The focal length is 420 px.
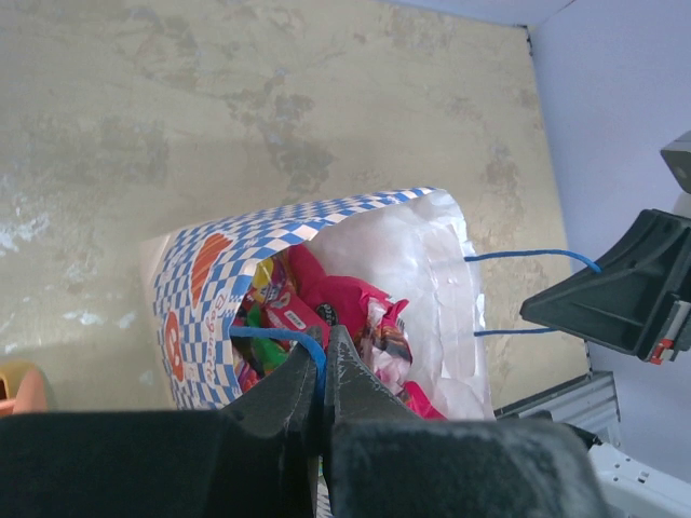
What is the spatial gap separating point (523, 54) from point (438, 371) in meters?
0.736

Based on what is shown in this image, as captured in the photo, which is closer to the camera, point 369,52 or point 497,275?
point 369,52

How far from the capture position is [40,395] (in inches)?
10.97

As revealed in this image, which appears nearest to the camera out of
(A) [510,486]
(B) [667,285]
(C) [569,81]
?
(A) [510,486]

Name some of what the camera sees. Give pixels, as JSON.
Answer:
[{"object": "blue cord", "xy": [275, 335]}]

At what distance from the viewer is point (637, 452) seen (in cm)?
80.8

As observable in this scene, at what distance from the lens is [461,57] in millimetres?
758

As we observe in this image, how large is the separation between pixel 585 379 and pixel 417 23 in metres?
0.736

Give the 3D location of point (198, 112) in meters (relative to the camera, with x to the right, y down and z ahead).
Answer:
(-0.195, -0.192, 0.533)

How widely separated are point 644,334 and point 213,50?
57.4 centimetres

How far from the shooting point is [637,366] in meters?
0.792

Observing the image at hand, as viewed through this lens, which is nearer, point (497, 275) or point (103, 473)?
point (103, 473)

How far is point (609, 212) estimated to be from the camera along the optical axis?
0.794 m

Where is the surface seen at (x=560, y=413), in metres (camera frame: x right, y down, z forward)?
(0.383, 0.276, 0.760)

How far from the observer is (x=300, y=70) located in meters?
0.608

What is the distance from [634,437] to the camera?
810 mm

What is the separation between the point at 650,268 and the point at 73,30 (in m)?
0.625

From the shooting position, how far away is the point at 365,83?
65.6cm
